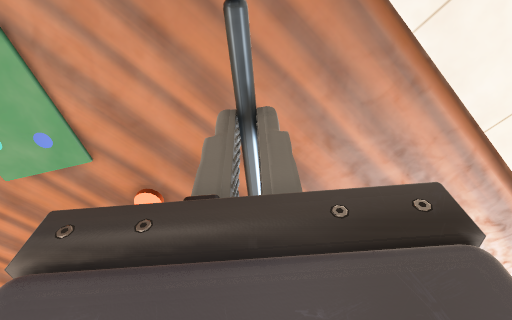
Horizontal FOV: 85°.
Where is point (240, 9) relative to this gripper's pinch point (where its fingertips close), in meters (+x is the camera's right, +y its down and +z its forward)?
(-0.002, -0.043, -0.042)

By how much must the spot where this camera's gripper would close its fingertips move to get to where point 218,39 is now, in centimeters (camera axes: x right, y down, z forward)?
(-3.0, -9.0, 9.7)

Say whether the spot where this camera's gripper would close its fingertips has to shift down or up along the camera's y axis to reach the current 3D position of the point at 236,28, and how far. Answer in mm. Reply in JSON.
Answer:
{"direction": "up", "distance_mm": 37}

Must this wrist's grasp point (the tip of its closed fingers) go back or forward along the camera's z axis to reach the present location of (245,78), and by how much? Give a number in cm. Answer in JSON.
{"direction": "back", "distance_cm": 2.3}

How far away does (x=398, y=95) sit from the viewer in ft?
0.96

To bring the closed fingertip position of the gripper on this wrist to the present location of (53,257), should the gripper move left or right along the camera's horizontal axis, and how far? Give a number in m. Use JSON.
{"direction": "left", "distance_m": 0.043}

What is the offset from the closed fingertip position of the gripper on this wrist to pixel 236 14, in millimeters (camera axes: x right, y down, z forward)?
(-4, -42, -41)

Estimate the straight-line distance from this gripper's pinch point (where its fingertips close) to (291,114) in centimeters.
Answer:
15.0

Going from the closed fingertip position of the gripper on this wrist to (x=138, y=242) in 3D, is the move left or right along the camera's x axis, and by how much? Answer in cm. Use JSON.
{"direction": "left", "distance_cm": 2.4}

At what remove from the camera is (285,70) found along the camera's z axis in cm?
27.7

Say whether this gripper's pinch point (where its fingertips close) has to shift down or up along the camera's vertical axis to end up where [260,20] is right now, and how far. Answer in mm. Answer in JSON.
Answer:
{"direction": "up", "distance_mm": 103}

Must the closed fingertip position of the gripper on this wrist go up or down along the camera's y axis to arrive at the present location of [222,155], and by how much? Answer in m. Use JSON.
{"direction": "down", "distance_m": 0.019}

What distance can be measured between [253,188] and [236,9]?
10.5cm

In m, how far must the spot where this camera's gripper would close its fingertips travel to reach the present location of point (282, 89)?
0.14

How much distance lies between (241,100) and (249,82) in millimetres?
10

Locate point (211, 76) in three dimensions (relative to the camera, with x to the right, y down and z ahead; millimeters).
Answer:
(-44, -83, 279)

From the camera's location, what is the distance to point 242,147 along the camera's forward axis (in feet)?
0.55

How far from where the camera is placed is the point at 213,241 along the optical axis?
0.07 m

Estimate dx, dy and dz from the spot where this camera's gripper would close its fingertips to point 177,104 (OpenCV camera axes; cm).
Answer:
(-7.8, -3.7, 13.3)
